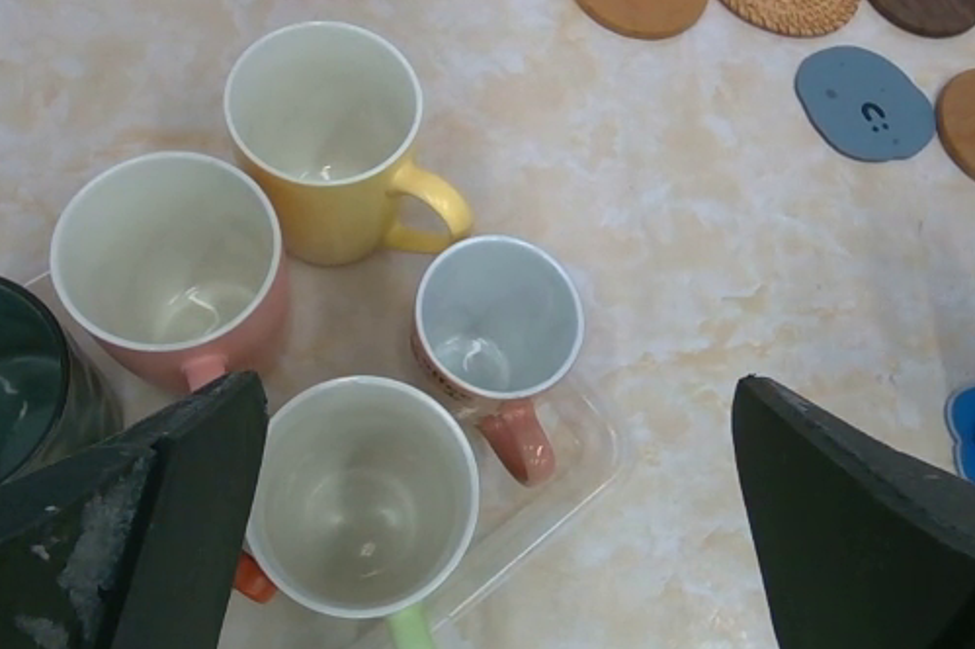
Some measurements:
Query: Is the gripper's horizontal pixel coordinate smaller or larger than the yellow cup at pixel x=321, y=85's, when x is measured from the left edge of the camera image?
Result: larger
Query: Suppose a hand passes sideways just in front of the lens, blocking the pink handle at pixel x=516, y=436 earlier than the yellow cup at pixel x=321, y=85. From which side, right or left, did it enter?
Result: right
